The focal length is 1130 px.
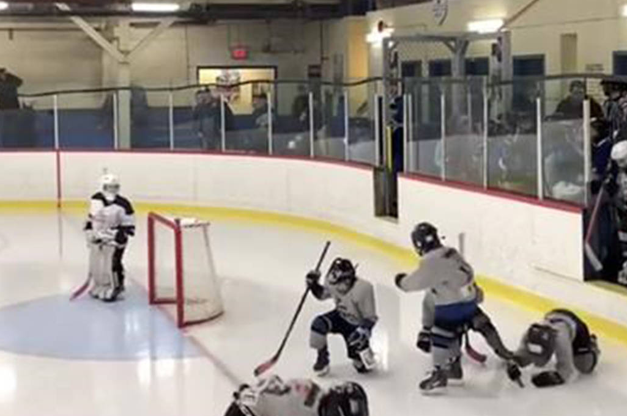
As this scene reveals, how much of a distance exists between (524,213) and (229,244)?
180 inches

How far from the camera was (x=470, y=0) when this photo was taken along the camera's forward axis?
53.8ft

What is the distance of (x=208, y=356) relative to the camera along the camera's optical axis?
7.39 metres

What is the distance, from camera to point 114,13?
62.5 feet

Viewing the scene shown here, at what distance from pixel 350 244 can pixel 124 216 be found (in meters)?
3.55

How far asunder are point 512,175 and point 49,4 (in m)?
12.0

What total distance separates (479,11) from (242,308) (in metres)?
8.49

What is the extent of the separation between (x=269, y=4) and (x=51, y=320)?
12686mm

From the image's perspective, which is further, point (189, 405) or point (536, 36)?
point (536, 36)

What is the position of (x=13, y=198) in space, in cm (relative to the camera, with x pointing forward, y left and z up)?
(1603, 422, 14)

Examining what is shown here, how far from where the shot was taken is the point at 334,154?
526 inches

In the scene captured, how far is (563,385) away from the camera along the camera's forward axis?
6.49 meters

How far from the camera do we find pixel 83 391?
6.61 m

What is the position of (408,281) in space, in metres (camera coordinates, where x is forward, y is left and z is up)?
(6.32, -0.53, -0.41)

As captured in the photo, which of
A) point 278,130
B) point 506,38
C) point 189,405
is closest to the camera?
point 189,405

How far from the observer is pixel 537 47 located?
14690 millimetres

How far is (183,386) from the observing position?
6.65m

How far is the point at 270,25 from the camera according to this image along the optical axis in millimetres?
21641

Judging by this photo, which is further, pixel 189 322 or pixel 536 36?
pixel 536 36

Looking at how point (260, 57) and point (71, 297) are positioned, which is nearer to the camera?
point (71, 297)

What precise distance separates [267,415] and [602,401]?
2985 mm

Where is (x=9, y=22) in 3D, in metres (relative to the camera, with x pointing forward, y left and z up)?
(20.77, 5.55, 3.38)

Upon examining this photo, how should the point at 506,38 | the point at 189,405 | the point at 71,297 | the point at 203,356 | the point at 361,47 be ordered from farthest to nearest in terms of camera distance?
the point at 361,47 → the point at 506,38 → the point at 71,297 → the point at 203,356 → the point at 189,405
